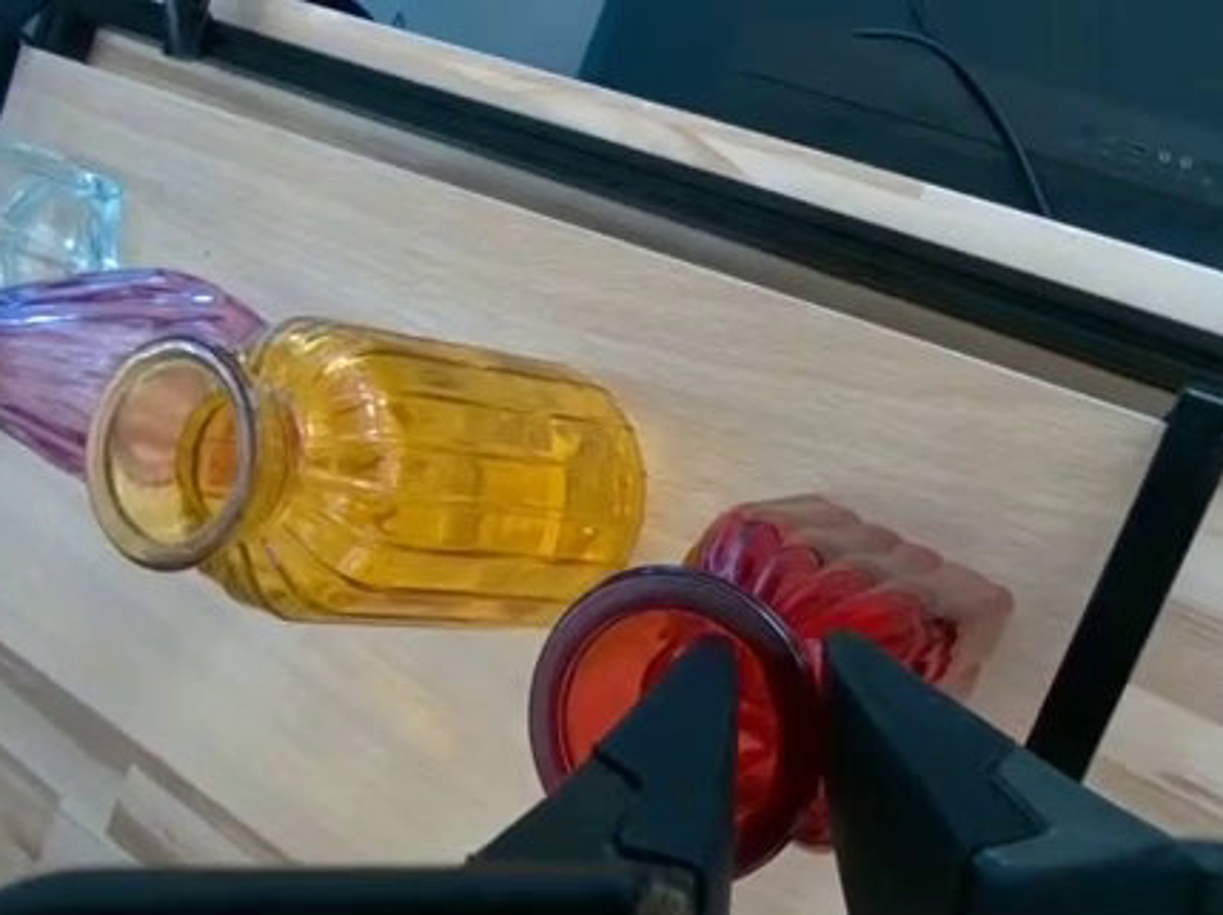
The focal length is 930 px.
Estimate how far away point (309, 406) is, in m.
0.148
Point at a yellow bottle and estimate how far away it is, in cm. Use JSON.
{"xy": [389, 474], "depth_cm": 15.5}
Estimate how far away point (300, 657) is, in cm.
26.8
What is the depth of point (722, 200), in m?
0.376
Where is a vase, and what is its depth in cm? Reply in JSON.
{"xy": [15, 352], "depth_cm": 20.4}
